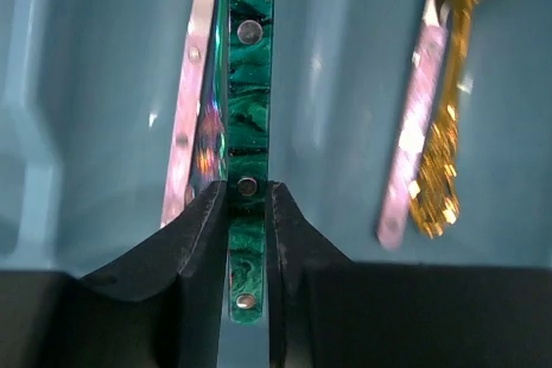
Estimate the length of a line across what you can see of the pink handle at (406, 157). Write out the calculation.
Physical span ≈ 11.4 cm
Endpoints: (388, 248), (434, 26)
Span in the image = √((434 − 388)² + (248 − 26)²) = 227 px
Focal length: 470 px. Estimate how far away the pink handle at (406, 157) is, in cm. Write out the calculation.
Distance from the camera = focal length × physical span / span in the image = 470 × 11.4 / 227 = 23.6 cm
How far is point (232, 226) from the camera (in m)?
0.135
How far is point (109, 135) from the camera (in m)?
0.247
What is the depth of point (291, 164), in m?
0.235
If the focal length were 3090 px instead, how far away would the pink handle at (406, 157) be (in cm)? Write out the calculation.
Distance from the camera = focal length × physical span / span in the image = 3090 × 11.4 / 227 = 155.2 cm
